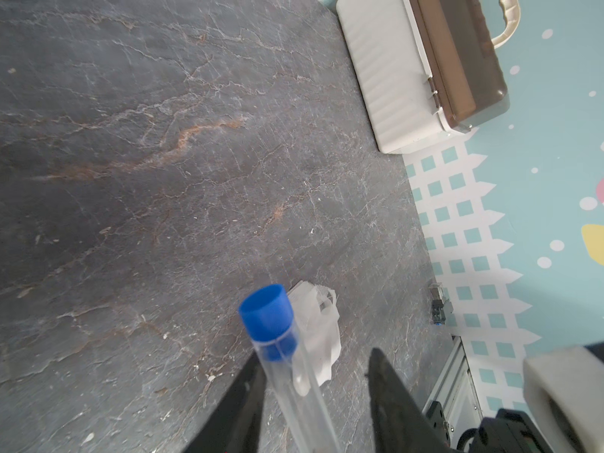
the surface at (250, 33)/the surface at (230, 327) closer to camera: The surface at (230, 327).
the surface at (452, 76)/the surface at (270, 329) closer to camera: The surface at (270, 329).
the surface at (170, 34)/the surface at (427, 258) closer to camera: The surface at (170, 34).
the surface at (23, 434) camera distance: 137 mm.
